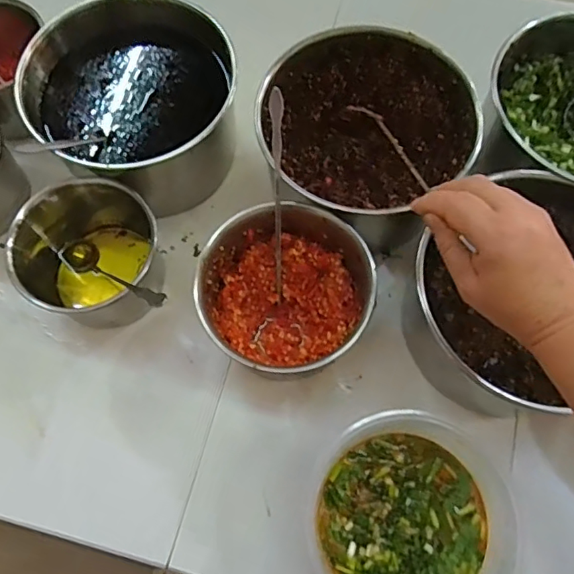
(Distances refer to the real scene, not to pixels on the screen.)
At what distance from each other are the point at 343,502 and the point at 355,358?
0.154 meters

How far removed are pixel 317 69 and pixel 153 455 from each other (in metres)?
0.438

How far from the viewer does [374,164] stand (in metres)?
0.619

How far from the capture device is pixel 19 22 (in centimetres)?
60.8

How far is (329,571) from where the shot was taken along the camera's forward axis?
42.8cm

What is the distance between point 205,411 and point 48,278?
0.225 metres

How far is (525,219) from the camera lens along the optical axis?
34.0cm

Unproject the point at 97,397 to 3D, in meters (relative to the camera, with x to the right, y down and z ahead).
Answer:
(-0.193, 0.112, 0.540)

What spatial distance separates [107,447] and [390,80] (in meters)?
0.486

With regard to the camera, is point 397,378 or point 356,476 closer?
point 356,476

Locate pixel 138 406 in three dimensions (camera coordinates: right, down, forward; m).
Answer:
(-0.151, 0.122, 0.541)

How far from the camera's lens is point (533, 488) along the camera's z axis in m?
0.519

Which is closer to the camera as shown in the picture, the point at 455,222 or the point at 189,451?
the point at 455,222

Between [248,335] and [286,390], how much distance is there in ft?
0.226

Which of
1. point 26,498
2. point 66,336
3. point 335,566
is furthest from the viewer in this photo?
point 66,336

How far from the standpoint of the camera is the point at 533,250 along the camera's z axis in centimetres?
33.7

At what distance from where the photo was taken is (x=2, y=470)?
51.3 cm

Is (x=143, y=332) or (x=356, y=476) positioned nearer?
(x=356, y=476)

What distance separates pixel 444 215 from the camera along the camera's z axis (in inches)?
14.05

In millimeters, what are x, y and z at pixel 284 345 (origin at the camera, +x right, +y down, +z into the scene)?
(-2, 59, 536)

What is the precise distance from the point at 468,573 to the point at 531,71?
0.505 meters

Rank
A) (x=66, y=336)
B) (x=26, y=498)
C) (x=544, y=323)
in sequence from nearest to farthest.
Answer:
(x=544, y=323) → (x=26, y=498) → (x=66, y=336)

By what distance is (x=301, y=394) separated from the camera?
0.542 metres
